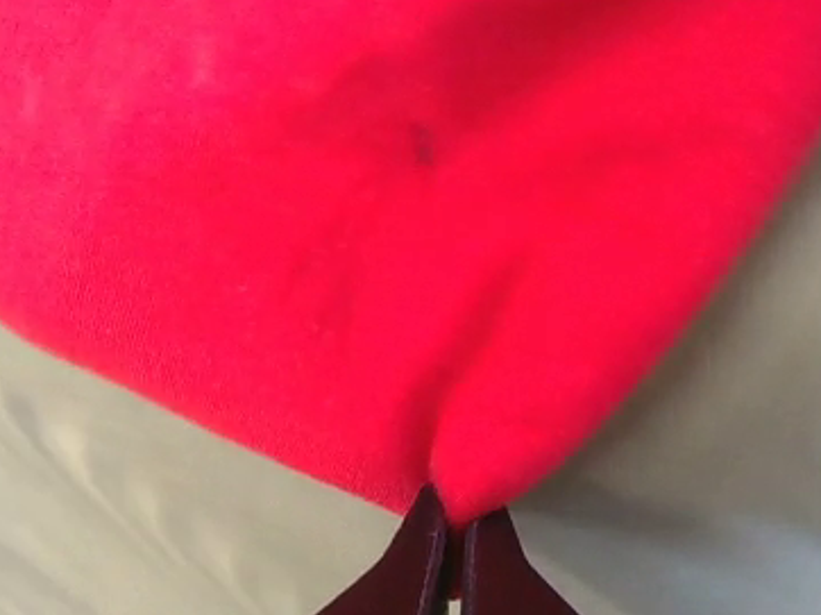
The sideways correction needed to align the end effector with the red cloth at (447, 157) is 0.1 cm left.
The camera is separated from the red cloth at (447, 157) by 12.7 cm.
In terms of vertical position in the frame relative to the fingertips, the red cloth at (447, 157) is further up.
